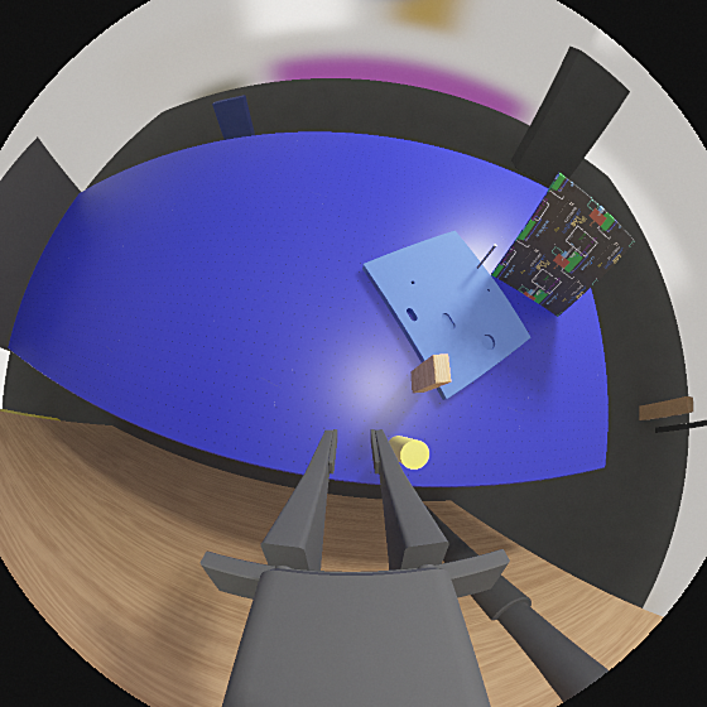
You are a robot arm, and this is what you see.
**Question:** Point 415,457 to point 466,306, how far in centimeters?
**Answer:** 22.5

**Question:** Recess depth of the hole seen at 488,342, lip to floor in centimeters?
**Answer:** 0.6

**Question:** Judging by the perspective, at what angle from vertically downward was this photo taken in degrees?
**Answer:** 15

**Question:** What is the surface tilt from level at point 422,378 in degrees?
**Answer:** 90

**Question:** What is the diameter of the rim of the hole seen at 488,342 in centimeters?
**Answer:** 2.3

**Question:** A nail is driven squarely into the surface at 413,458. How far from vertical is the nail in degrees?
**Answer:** 0

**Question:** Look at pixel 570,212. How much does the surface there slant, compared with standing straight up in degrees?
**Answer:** 12

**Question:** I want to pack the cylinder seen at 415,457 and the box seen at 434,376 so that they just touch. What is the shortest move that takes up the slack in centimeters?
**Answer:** 5.6

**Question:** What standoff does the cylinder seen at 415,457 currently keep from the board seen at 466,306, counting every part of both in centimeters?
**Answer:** 6.9

